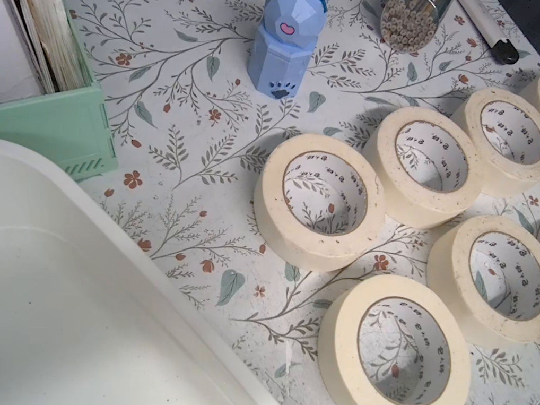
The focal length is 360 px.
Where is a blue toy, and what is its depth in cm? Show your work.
Pixel: (294, 19)
Endpoints: (263, 9), (323, 25)
Span in the image = sqrt((323 - 263)**2 + (25 - 9)**2) = 62 px
Actual span ~ 5.6 cm
Depth = focal length * actual span / span in the image = 360 * 5.6 / 62 = 32.5 cm
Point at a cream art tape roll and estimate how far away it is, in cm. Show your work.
Pixel: (393, 353)
Endpoints: (330, 394), (458, 326)
Span in the image = sqrt((458 - 330)**2 + (394 - 326)**2) = 145 px
Actual span ~ 12.0 cm
Depth = focal length * actual span / span in the image = 360 * 12.0 / 145 = 29.8 cm
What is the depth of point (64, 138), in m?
0.26
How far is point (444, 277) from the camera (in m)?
0.33
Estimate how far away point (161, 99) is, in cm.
35.9
